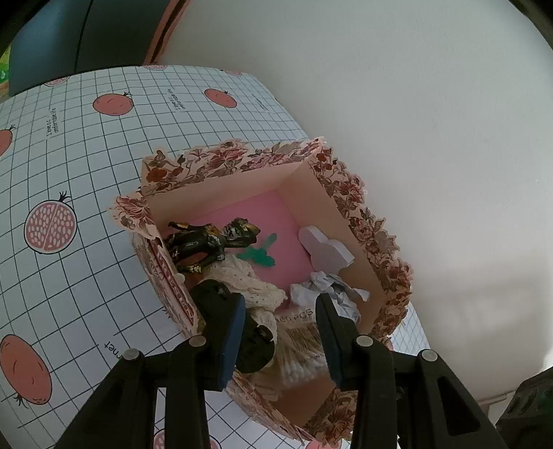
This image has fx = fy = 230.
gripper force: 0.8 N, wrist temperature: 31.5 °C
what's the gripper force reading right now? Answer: the gripper force is 0.8 N.
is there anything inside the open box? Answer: yes, several things
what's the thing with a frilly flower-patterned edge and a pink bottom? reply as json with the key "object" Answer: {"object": "box"}
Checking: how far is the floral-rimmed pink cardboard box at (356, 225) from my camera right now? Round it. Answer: 11 in
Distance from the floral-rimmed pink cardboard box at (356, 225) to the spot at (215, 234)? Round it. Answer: 7 in
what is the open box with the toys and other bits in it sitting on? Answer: it's sitting on a white checked tablecloth with red fruit printed on it.
